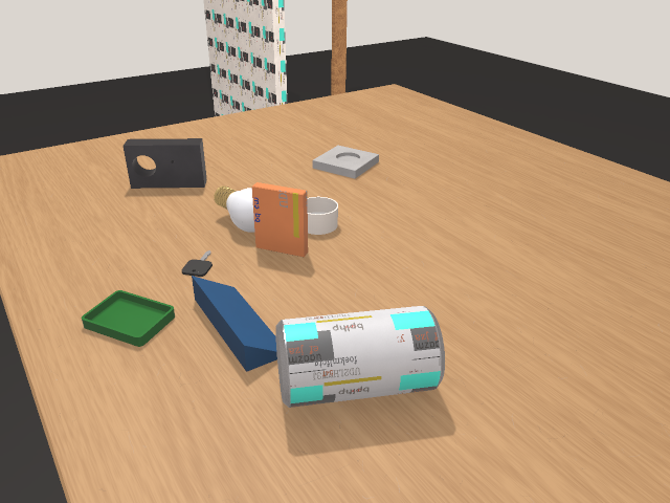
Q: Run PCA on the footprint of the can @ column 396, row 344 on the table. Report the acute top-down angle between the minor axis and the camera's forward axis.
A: around 10°
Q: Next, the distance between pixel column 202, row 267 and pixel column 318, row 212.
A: around 172 millimetres
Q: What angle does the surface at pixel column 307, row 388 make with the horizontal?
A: around 85°
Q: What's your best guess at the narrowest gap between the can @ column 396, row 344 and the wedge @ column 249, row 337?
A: around 15 millimetres
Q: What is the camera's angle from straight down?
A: around 59°
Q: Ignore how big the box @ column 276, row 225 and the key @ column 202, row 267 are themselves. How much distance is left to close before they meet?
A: around 50 millimetres
